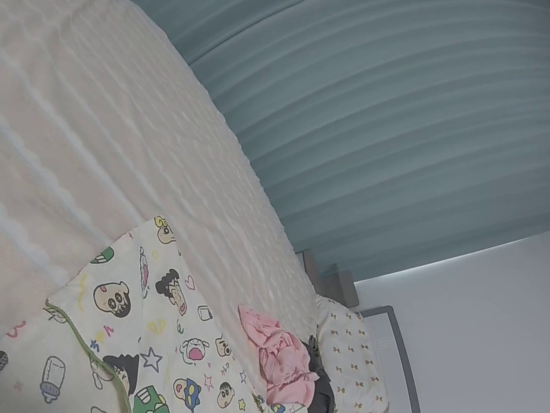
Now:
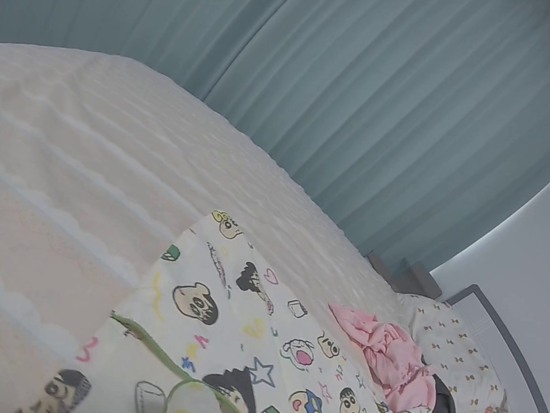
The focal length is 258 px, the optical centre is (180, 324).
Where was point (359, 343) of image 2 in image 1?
[255, 343]
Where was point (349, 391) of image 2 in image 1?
[227, 385]
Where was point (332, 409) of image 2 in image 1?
[210, 395]
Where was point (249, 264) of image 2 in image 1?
[172, 271]
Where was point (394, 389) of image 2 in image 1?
[275, 386]
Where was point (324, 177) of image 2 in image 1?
[284, 170]
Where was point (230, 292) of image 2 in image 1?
[147, 292]
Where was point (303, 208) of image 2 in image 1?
[250, 203]
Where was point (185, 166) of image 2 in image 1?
[139, 158]
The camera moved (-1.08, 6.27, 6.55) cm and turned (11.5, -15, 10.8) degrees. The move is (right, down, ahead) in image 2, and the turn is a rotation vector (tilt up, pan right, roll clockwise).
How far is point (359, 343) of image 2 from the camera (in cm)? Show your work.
Same point in image 1: (255, 343)
Lens distortion: too large to triangulate
Depth ≈ 41.3 cm
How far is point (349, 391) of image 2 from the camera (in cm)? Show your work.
Same point in image 1: (227, 385)
Lens distortion: too large to triangulate
Depth ≈ 28.5 cm
